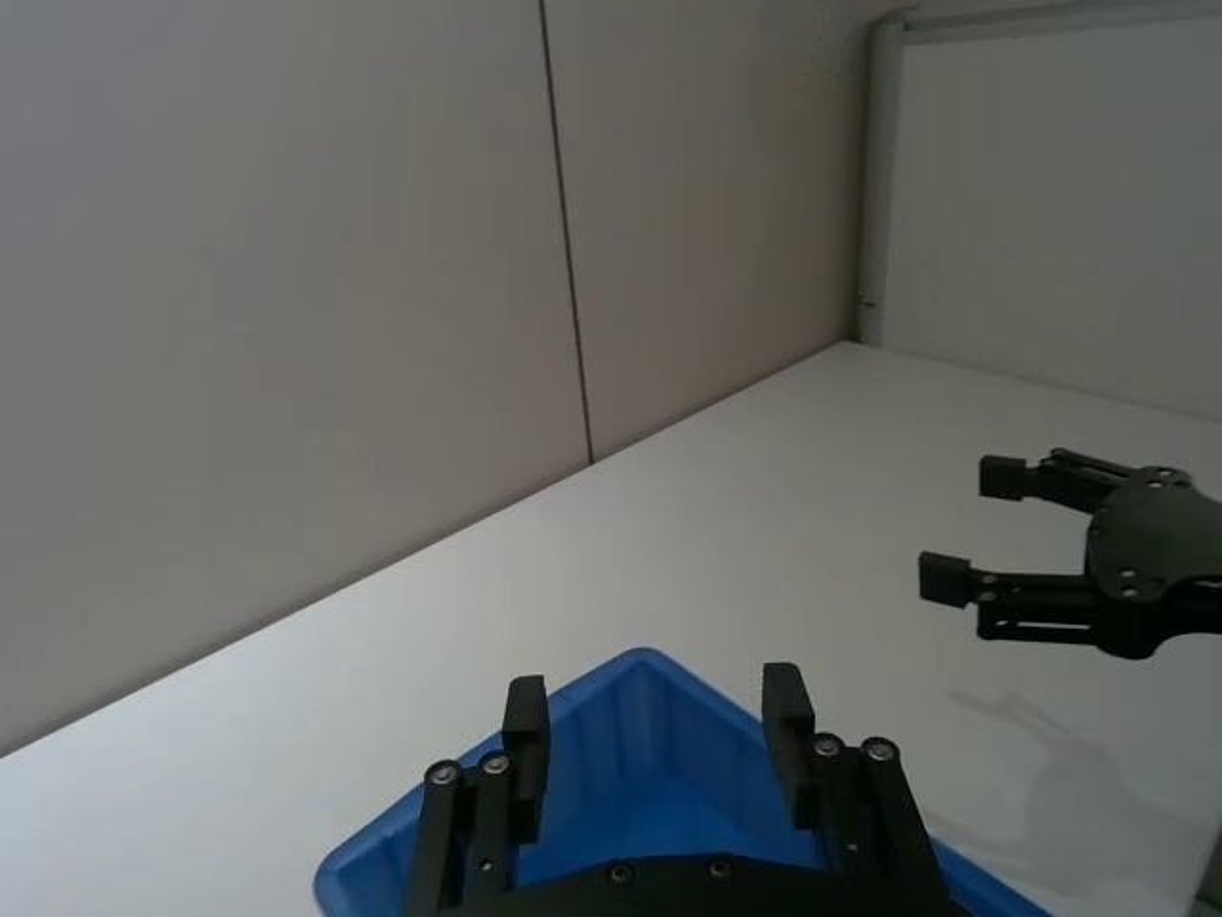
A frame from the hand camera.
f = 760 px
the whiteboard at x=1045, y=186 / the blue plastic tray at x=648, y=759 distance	67 cm
